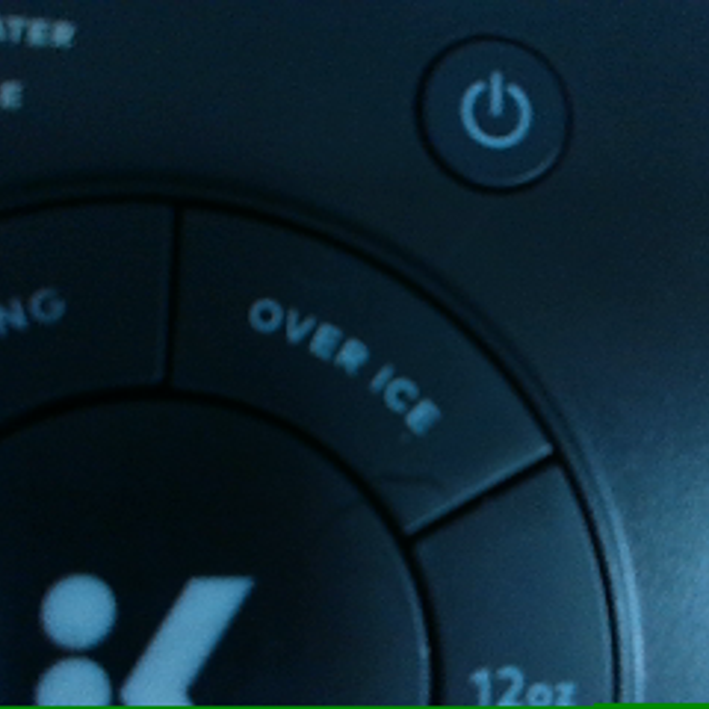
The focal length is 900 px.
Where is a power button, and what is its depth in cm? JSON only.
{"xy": [494, 107], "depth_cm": 7.0}
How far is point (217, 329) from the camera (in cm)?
6.3
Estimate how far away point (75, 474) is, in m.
0.060
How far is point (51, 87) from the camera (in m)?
0.064
